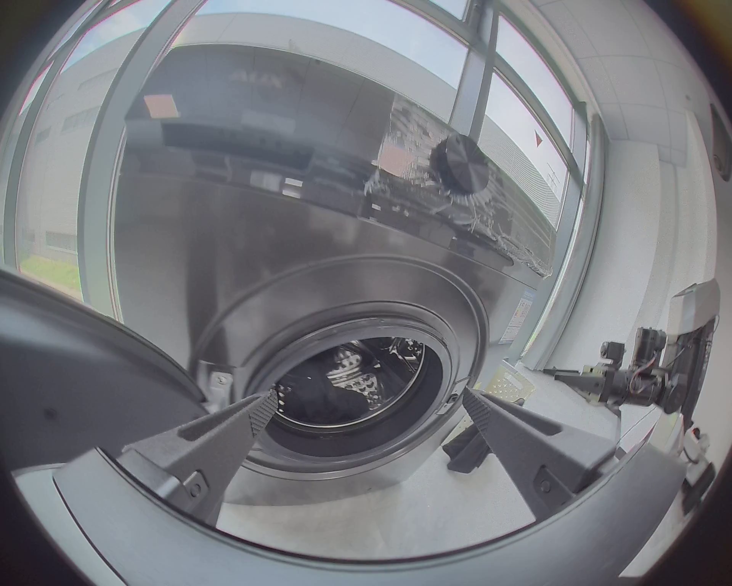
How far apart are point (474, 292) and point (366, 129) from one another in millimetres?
214

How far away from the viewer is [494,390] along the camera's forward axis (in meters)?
0.832

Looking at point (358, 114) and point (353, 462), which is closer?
point (358, 114)

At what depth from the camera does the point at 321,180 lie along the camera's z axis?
13.1 centimetres

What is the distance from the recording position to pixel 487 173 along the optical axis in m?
0.158

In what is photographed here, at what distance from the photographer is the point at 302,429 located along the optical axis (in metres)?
0.330

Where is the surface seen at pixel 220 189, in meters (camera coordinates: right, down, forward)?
(-0.103, -0.074, 0.111)

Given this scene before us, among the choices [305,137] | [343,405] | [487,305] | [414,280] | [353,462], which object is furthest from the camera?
[343,405]

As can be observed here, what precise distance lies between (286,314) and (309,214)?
90 millimetres

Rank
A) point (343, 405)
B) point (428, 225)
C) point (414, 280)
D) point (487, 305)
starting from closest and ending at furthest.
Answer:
point (428, 225) < point (414, 280) < point (487, 305) < point (343, 405)

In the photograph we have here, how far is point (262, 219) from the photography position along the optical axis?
130mm

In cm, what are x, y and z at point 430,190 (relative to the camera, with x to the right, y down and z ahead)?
(5.6, -8.8, 15.4)

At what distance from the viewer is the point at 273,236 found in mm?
138

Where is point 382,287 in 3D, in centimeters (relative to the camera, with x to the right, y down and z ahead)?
(1.7, -0.6, 19.5)

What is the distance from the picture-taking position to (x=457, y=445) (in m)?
0.578

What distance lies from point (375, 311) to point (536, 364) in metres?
2.210

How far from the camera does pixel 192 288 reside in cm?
13.0

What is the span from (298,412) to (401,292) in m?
0.359

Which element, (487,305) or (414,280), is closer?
(414,280)

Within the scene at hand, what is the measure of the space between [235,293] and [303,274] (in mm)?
59

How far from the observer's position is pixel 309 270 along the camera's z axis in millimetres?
161

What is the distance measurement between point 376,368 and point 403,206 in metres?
0.564

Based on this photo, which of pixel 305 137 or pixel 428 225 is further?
pixel 428 225
